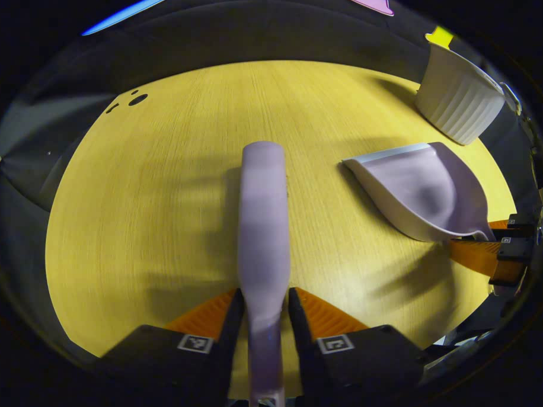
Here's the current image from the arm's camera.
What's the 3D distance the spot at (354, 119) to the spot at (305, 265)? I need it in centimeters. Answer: 25.7 cm
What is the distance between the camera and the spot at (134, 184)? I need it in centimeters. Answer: 20.3 cm
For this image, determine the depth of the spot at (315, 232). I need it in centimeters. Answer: 17.8 cm
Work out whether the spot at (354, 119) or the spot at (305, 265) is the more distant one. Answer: the spot at (354, 119)
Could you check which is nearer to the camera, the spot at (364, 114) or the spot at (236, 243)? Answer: the spot at (236, 243)
